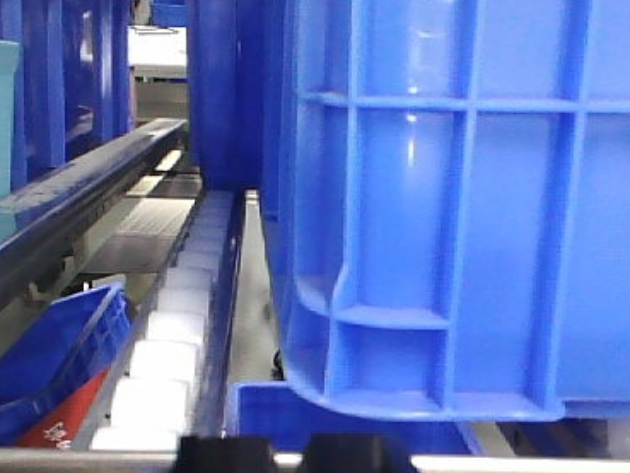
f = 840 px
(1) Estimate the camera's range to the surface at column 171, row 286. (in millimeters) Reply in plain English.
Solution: The distance between the lens and the surface at column 171, row 286 is 393mm.
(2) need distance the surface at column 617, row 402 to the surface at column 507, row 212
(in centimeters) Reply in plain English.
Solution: The distance from the surface at column 617, row 402 to the surface at column 507, row 212 is 6.6cm.
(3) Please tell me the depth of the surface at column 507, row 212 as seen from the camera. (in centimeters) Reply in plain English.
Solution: From the lens, the surface at column 507, row 212 is about 22.0cm away.
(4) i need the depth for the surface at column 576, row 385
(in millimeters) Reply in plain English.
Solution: The estimated depth of the surface at column 576, row 385 from the camera is 235mm.
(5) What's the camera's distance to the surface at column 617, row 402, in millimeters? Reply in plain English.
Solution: The surface at column 617, row 402 sits 240mm from the camera.
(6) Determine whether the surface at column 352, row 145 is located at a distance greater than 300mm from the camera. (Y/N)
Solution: N
